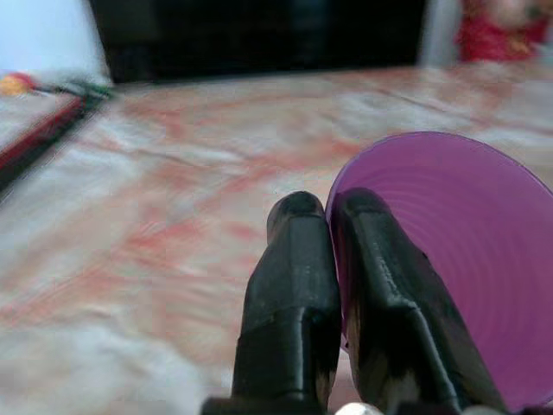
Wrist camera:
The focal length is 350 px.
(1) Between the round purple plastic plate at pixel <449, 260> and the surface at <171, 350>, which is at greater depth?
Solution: the surface at <171, 350>
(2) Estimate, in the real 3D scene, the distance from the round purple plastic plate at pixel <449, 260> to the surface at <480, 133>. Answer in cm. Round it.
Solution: 39 centimeters
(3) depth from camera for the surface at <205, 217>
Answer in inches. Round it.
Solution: 12 inches
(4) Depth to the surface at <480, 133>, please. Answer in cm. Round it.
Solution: 44 centimeters
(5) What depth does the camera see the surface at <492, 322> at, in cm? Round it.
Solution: 11 centimeters
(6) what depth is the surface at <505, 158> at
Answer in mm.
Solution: 108 millimeters
